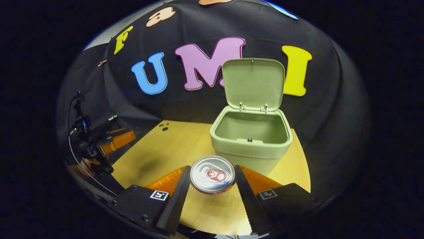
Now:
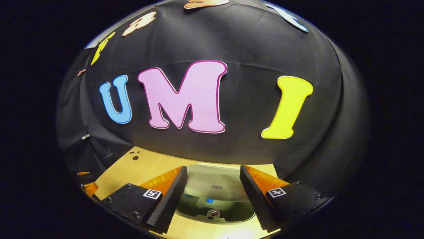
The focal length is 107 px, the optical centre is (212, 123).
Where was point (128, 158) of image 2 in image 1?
[157, 130]
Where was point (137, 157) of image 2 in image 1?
[166, 128]
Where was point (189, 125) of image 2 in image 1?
[220, 83]
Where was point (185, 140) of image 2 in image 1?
[217, 100]
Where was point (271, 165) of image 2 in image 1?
[292, 130]
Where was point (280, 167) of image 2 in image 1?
[300, 132]
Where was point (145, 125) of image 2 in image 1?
[179, 91]
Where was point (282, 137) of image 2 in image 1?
[297, 94]
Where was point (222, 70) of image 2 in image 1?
[242, 43]
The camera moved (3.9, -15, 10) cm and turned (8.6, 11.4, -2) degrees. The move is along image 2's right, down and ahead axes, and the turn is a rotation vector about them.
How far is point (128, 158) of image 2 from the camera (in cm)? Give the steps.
Same point in image 1: (157, 130)
Lens distortion: too large to triangulate
Estimated depth ≈ 59.4 cm
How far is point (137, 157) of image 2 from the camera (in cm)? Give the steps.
Same point in image 1: (166, 128)
Lens distortion: too large to triangulate
Estimated depth ≈ 62.7 cm
